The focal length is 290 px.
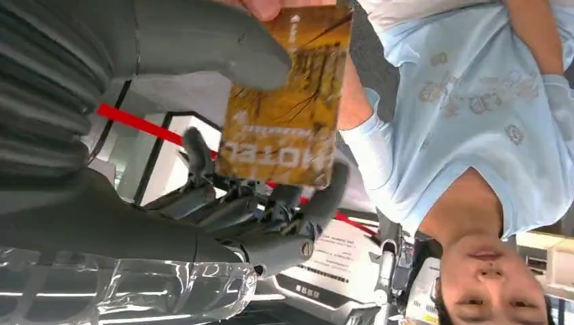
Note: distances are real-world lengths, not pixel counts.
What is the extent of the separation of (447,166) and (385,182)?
0.390ft

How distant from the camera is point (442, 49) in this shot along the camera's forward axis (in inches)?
23.67

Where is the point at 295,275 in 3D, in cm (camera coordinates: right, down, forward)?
(16.1, 221.7, 586.1)

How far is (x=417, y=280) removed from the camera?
1.465m

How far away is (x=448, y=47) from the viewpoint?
0.595m

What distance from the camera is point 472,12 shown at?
58.9cm

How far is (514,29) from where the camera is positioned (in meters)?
0.582

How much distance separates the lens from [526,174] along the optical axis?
0.530 metres

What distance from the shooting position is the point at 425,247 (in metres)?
1.513

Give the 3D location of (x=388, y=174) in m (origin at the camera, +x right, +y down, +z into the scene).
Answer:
(0.207, 0.020, 0.602)

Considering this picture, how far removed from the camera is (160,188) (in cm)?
309.7

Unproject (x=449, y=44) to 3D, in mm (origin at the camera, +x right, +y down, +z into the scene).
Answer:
(333, -247, 596)

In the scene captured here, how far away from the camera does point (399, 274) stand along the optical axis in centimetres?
158.3
